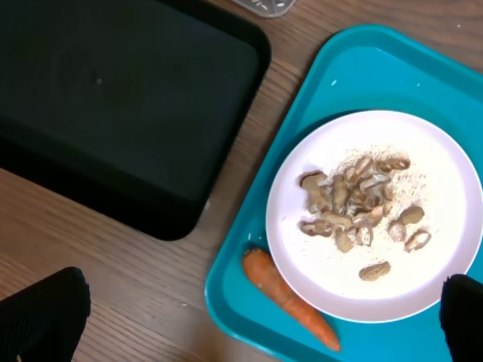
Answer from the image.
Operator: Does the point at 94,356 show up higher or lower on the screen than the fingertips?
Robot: lower
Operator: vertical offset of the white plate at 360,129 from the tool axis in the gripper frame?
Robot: down by 46 mm
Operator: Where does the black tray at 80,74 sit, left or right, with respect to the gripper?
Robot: left
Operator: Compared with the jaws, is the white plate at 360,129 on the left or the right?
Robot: right
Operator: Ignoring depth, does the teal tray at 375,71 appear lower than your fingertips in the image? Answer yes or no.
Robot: no
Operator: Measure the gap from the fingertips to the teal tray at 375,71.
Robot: approximately 265 mm
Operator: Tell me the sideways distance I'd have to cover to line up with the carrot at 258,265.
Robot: left by 6 mm
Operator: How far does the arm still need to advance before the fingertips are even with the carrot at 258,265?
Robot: approximately 170 mm
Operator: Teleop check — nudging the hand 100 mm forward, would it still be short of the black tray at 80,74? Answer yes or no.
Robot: yes
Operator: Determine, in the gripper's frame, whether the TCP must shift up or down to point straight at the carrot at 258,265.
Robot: down
